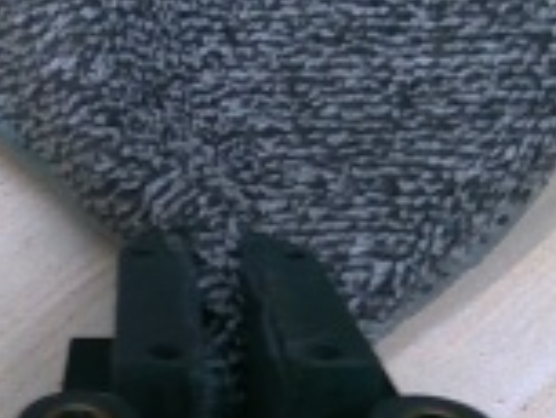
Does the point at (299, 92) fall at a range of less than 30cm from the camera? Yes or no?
Yes.
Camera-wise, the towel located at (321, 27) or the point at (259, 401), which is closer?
Measured from the camera, the closer of the towel located at (321, 27) and the point at (259, 401) is the point at (259, 401).
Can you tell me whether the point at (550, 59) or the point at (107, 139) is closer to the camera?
Measured from the camera, the closer of the point at (550, 59) and the point at (107, 139) is the point at (107, 139).
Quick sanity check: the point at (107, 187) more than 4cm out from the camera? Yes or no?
Yes.
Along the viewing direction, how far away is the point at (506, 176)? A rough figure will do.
The z-distance from the camera to the point at (506, 176) is 11cm.
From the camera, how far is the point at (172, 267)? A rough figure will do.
The photo places the point at (172, 267) at a depth of 9cm.
